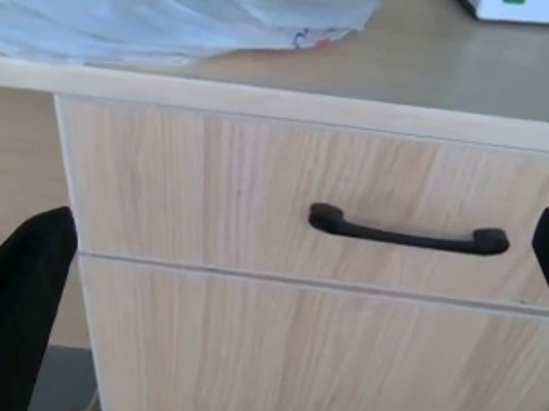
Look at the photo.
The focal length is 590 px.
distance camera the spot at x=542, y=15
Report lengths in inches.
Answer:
That's 16.0 in.
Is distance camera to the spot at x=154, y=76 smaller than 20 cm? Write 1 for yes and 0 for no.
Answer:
0
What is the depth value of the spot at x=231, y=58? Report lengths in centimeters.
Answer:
Close to 36.6 cm.
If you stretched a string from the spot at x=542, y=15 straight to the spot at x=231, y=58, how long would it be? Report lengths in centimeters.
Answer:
About 20.9 cm apart.
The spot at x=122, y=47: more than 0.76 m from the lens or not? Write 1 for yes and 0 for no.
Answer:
0
